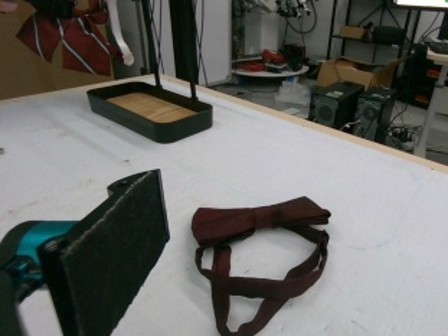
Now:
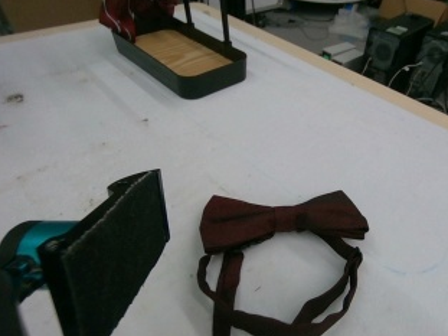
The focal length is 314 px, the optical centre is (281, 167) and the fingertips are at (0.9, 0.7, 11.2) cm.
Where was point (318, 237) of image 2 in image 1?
[291, 231]
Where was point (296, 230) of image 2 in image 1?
[272, 225]
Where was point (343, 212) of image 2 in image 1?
[309, 207]
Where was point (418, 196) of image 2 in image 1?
[367, 197]
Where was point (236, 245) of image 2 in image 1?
[225, 239]
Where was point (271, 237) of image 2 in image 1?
[252, 234]
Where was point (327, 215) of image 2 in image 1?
[296, 209]
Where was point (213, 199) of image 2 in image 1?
[199, 210]
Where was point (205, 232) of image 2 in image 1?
[197, 231]
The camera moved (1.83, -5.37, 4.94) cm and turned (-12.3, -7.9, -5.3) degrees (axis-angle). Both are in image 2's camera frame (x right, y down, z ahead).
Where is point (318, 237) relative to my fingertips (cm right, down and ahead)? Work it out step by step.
In image 1: (291, 231)
Lens distortion: small
Corrected for the turn = (291, 231) rotated by (12.3, 7.9, 5.3) degrees = (331, 166)
Parallax in y = 166 - 237 = -71 px
Pixels from centre = 166 - 167 = -1 px
Depth = (focal length × move down - pixels from centre × move ahead) / parallax = (314 × (-5.37) - (-1) × 4.94) / (-71) = (-1686.18 - (-4.94)) / (-71) = -1681.24 / (-71) = 23.7 cm
Right of the camera = (x - centre x) × depth / focal length = (318 - 281) × 23.7 / 314 = 2.8 cm
Down from the camera = (y - centre y) × depth / focal length = (237 - 167) × 23.7 / 314 = 5.3 cm
Offset = (right, down, depth) - fingertips = (2.8, 5.3, 23.7) - (0.9, 0.7, 11.2) = (1.9, 4.6, 12.5) cm
Would closing now pinch that exact spot? no
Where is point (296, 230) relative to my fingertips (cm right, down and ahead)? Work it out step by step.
In image 1: (272, 225)
Lens distortion: small
Corrected for the turn = (272, 225) rotated by (12.3, 7.9, 5.3) degrees = (313, 158)
Parallax in y = 158 - 230 = -72 px
Pixels from centre = 158 - 167 = -9 px
Depth = (focal length × move down - pixels from centre × move ahead) / parallax = (314 × (-5.37) - (-9) × 4.94) / (-72) = (-1686.18 - (-44.46)) / (-72) = -1641.72 / (-72) = 22.8 cm
Right of the camera = (x - centre x) × depth / focal length = (296 - 281) × 22.8 / 314 = 1.1 cm
Down from the camera = (y - centre y) × depth / focal length = (230 - 167) × 22.8 / 314 = 4.6 cm
Offset = (right, down, depth) - fingertips = (1.1, 4.6, 22.8) - (0.9, 0.7, 11.2) = (0.2, 3.9, 11.6) cm
Would closing now pinch that exact spot? no
